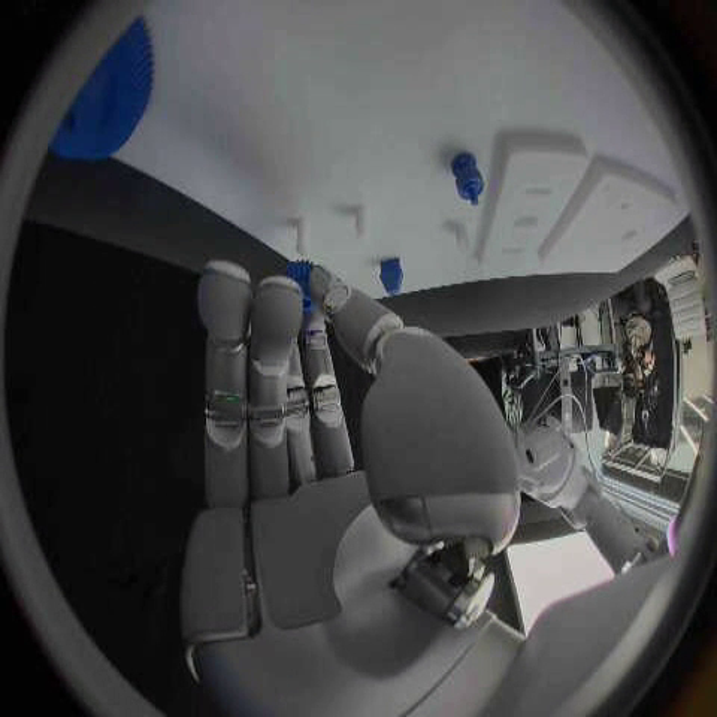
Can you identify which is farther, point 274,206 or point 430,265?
point 430,265

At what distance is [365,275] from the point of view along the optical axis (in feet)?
0.671

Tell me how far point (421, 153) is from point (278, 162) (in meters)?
0.070

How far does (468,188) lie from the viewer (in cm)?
7.5

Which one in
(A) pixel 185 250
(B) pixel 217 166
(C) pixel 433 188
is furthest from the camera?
(A) pixel 185 250

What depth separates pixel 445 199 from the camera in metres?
0.103

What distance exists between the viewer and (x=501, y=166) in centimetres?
6.7

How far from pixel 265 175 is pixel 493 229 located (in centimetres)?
14.9

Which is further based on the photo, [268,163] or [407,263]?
[407,263]

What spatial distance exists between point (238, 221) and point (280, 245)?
3.8 cm

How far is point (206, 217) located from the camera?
107 mm

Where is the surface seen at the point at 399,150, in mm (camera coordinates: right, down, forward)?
(22, -79, 76)

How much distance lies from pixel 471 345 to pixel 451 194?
4.459 feet

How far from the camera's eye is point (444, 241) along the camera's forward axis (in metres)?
0.145

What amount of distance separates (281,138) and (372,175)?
0.049 meters

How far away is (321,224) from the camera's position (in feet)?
0.419

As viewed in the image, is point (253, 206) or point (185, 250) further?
point (185, 250)

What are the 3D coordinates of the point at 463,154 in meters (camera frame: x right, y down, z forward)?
(0.055, -0.081, 0.072)

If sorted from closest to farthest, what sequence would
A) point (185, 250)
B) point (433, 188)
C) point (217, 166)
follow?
point (217, 166)
point (433, 188)
point (185, 250)

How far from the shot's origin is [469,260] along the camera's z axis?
0.168 metres

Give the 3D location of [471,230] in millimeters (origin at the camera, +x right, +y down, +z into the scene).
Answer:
(90, -78, 127)

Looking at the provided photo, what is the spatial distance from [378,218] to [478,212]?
70 mm

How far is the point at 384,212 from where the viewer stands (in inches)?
4.68
